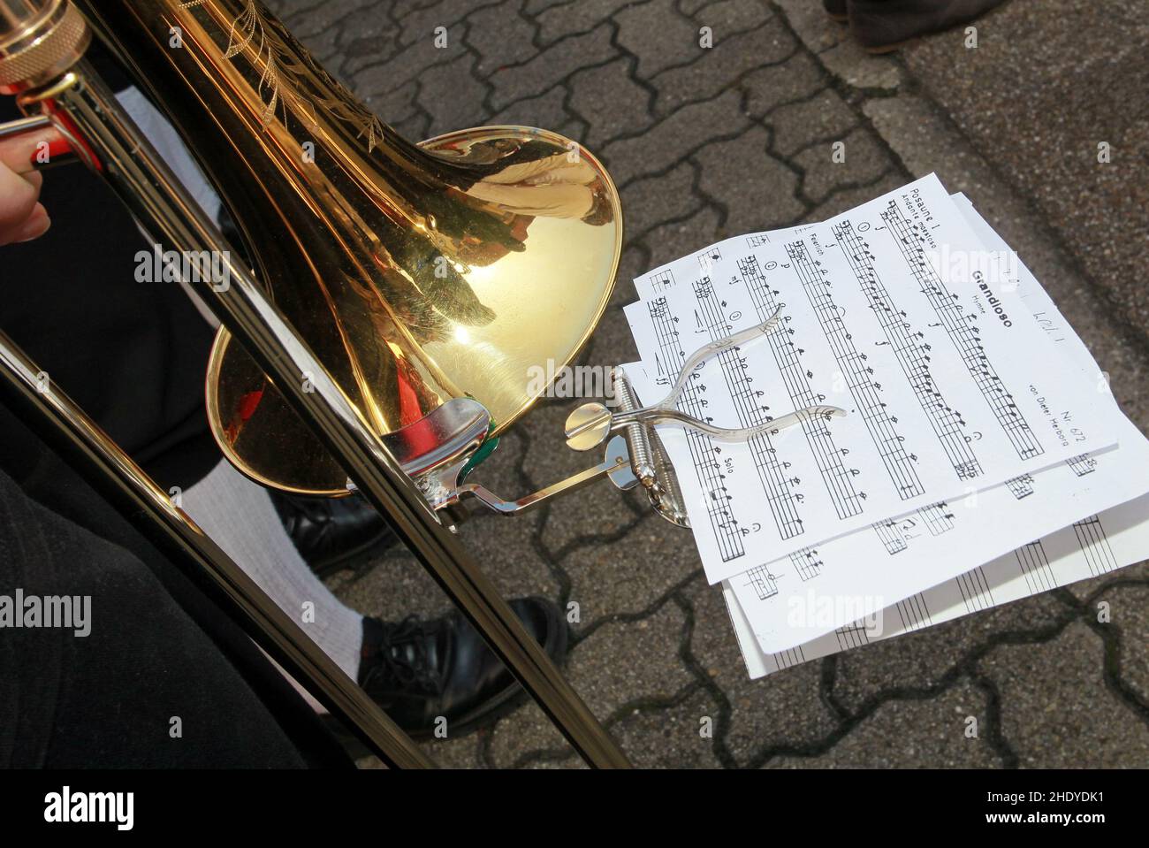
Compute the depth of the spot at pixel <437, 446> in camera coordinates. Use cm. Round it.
61 cm.
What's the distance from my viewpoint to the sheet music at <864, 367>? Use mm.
612 mm.
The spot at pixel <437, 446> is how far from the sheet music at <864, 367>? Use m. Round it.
0.21 m.
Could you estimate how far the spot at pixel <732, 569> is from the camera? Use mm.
587 mm.
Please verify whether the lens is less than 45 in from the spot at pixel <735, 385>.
Yep.
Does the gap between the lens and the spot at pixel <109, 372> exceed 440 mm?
Yep.
